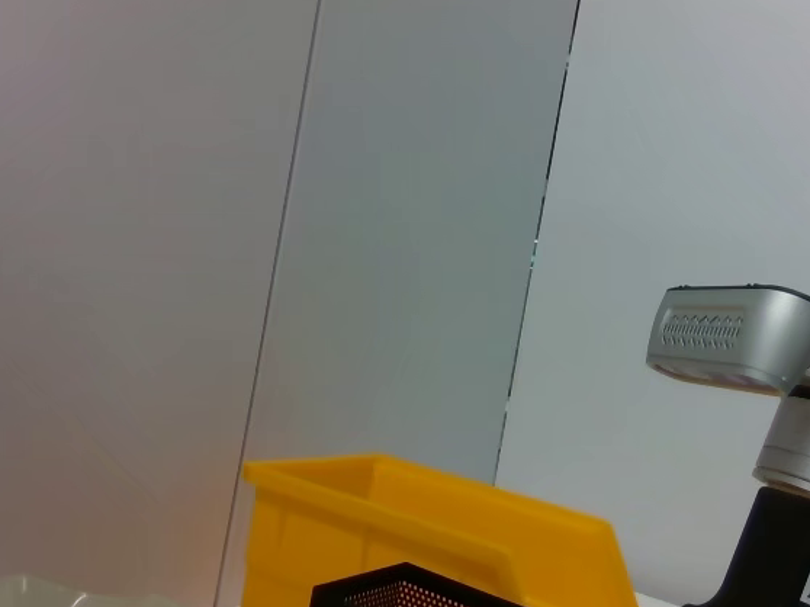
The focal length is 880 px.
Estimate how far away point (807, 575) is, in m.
0.42
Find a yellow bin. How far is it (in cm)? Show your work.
Location: (333, 519)
Edges: (247, 559), (622, 559)
Apparent span = 622 - 247 = 375 px
Real span ≈ 22.7 cm
Distance = focal length * real span / apparent span = 880 * 22.7 / 375 = 53.3 cm
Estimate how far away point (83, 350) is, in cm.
48.8
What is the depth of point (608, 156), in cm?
95.1
